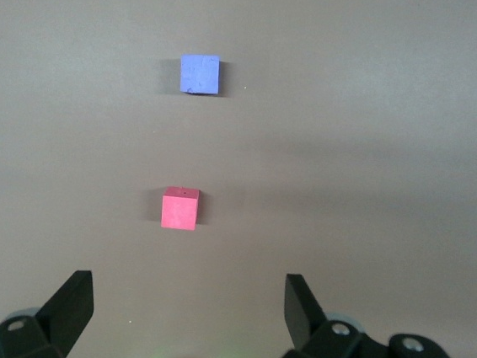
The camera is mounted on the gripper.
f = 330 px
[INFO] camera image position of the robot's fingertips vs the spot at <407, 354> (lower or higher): Higher
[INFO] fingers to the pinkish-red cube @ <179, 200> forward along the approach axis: 40.5 cm
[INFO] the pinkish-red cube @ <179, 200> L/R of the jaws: Left
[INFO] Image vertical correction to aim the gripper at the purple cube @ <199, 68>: Up
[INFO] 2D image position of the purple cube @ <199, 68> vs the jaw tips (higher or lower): Higher
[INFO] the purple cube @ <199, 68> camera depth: 52.3 cm
